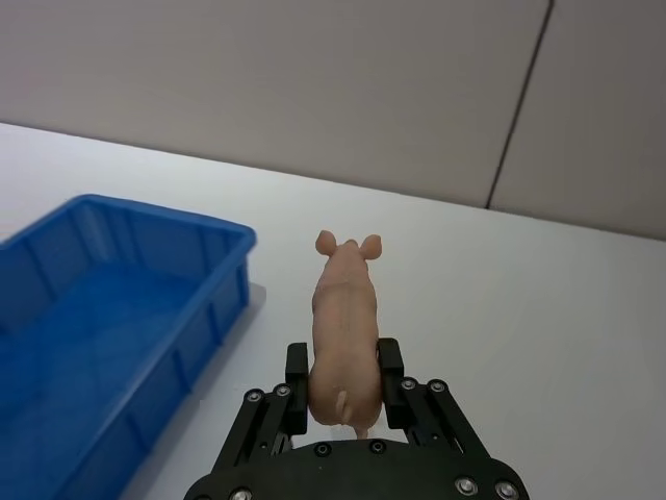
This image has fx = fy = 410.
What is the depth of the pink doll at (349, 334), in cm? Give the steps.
Actual size ~ 2.7 cm
Opposite edges: (312, 334), (378, 335)
Size in pixels = sqrt((378 - 312)**2 + (335 - 334)**2) = 66 px
Distance from the camera = focal length * actual size / size in pixels = 410 * 2.7 / 66 = 16.8 cm
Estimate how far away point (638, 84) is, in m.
0.41
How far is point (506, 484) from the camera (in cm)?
9.9
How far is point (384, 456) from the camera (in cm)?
10.8
